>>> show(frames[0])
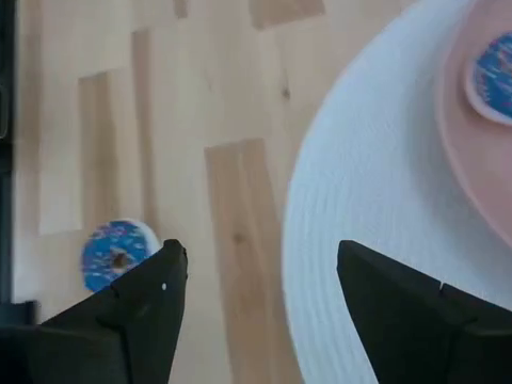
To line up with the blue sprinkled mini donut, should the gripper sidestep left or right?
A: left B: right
A
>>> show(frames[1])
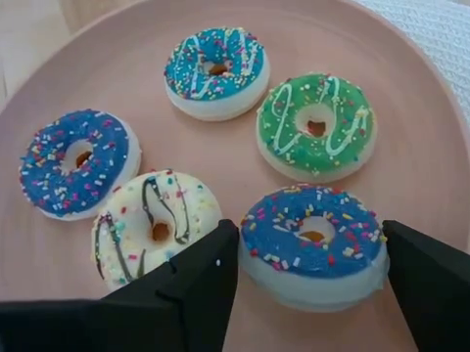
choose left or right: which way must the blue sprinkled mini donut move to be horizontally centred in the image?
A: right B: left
B
